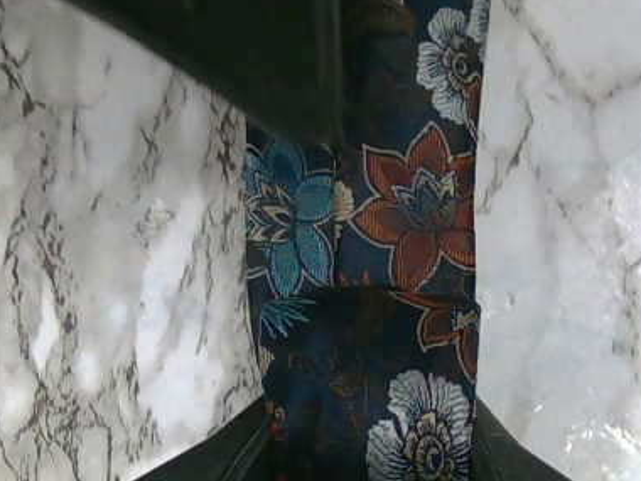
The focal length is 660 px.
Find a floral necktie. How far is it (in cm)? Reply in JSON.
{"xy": [360, 230], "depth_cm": 11.5}
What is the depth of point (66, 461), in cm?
15.8
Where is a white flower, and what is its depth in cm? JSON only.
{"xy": [420, 453], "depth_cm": 11.0}
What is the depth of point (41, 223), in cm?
16.0
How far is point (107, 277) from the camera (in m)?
0.160
